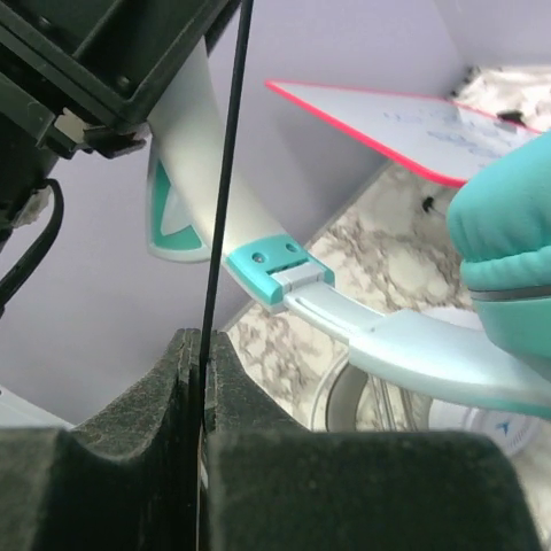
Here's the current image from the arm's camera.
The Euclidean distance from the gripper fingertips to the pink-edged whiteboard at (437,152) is 36cm.
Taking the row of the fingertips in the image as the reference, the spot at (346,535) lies below it.
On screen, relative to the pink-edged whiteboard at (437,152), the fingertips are lower.
